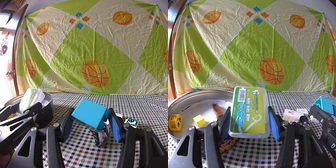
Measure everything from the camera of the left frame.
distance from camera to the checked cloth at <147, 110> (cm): 26.0
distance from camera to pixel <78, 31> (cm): 39.7
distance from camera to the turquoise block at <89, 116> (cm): 9.1
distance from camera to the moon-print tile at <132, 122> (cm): 17.9
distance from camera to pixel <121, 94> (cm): 45.0
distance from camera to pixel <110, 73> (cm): 42.5
